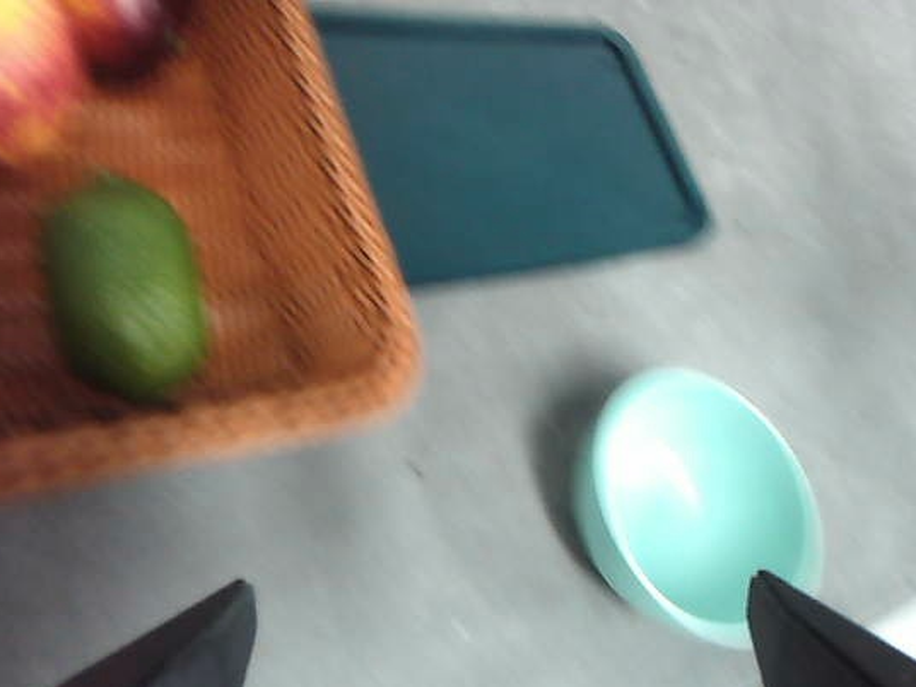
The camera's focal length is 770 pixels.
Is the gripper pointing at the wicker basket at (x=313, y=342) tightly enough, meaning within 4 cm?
Nope.
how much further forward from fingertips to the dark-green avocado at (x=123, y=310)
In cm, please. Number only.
14.7
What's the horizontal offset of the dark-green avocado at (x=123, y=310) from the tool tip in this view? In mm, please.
left 126
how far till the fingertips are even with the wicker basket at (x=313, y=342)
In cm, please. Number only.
21.7
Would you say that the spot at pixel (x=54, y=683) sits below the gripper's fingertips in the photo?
Yep.
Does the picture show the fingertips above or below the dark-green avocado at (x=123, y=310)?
Below.
